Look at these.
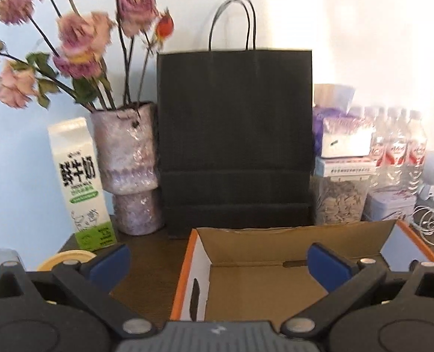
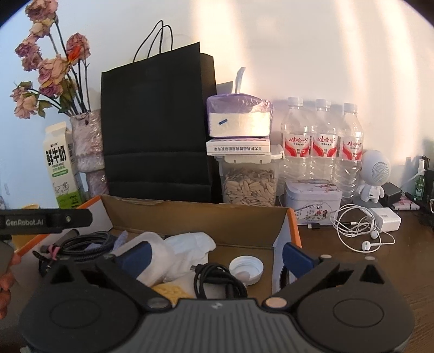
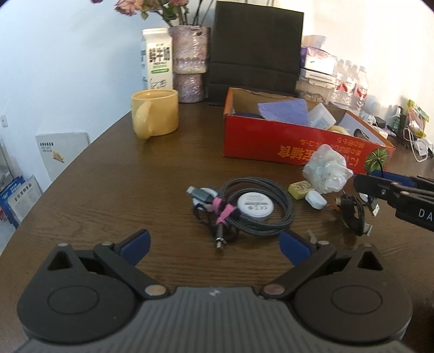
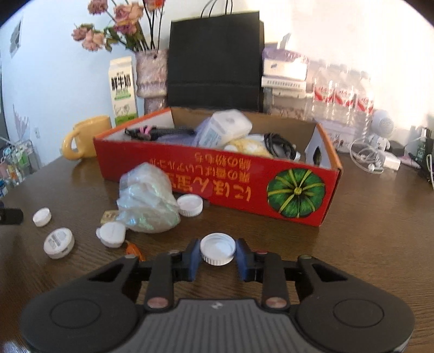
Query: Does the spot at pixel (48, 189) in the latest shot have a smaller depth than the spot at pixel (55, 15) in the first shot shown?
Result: Yep.
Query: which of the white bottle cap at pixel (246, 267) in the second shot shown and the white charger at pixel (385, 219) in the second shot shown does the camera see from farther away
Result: white charger
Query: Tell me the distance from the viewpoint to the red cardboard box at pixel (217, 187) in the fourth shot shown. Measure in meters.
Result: 0.221
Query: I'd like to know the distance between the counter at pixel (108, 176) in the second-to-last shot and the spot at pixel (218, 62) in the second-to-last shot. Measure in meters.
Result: 0.438
